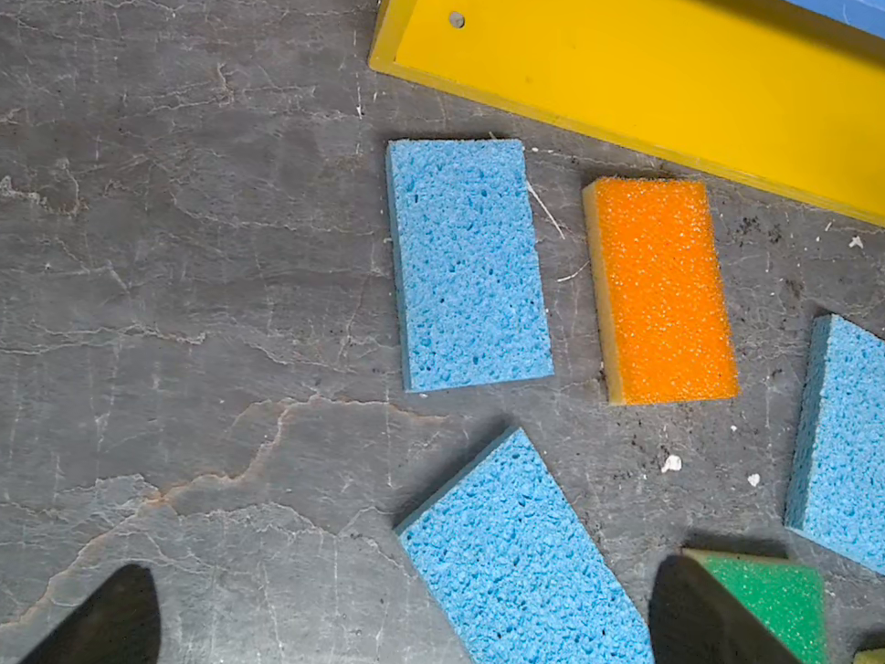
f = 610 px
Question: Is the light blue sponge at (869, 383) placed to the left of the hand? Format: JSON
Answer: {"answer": false}

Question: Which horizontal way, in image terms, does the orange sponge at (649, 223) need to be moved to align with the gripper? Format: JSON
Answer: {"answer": "left"}

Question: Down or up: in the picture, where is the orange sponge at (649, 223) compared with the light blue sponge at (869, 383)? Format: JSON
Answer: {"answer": "up"}

